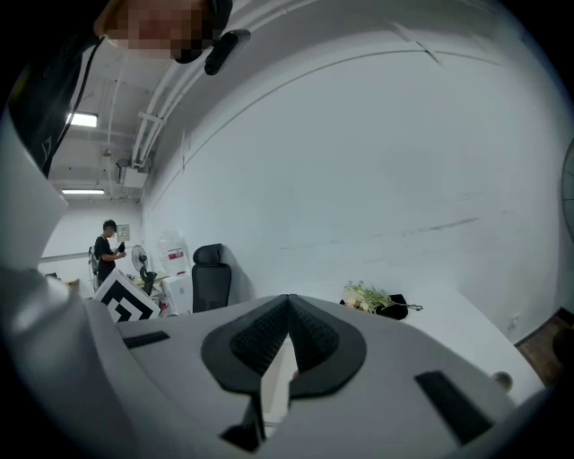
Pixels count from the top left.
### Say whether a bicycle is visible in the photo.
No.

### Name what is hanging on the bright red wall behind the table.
The wall is white, not red.

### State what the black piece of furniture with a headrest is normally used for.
Sitting on.

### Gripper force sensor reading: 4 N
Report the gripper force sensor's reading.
4 N

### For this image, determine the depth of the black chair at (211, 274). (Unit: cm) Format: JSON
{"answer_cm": 93.4}

